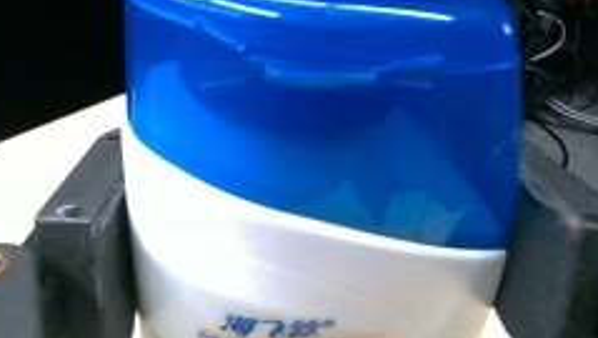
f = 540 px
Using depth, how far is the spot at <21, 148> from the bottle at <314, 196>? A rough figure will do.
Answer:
roughly 51 cm
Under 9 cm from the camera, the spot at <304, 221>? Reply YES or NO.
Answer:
YES
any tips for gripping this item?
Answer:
Squeeze it gently from both sides, since the smooth surface could slip and too much force could deform it.
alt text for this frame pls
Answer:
A white bottle with a glossy blue cap sits between two dark gripper jaws.
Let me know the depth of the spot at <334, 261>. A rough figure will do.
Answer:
roughly 7 cm
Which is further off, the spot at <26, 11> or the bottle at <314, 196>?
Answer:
the spot at <26, 11>
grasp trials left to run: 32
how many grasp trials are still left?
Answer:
32 trials
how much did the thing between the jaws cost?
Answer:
Can't tell, there's no price visible in the photo.
